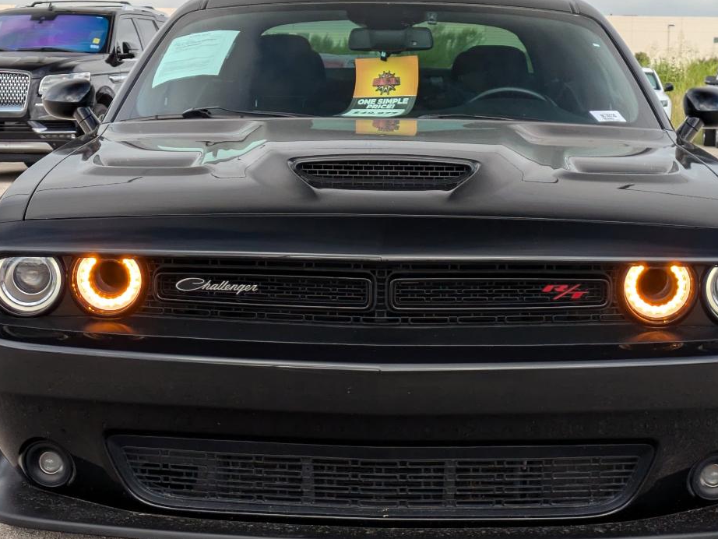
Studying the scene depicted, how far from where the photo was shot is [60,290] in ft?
11.0

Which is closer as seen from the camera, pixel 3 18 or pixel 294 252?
pixel 294 252

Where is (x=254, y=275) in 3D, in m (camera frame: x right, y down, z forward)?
(-0.23, 0.01, 3.29)

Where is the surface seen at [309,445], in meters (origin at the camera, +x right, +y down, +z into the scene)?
(-0.11, 0.38, 3.28)

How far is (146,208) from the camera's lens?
11.1 ft

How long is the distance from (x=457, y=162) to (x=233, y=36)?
64.1 inches

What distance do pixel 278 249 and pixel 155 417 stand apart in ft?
1.51

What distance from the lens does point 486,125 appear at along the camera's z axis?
4483 mm

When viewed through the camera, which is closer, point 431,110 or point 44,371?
point 44,371

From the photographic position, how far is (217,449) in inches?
130

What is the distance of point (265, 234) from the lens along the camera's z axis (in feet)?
10.7

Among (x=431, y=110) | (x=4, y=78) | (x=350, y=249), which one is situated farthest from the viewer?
(x=4, y=78)

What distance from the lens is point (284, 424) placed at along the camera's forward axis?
324cm

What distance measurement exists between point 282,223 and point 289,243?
0.06 meters

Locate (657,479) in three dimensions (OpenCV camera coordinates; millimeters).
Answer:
(668, 469, 3380)

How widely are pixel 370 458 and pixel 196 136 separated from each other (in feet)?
4.55

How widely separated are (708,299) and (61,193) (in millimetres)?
1509

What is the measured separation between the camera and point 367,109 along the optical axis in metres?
4.73

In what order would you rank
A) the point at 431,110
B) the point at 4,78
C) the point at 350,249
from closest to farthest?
the point at 350,249 < the point at 431,110 < the point at 4,78

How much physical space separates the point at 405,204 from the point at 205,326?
20.2 inches

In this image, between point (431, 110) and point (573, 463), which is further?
point (431, 110)

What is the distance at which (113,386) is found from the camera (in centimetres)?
327

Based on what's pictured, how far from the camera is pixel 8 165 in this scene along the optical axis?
2033cm
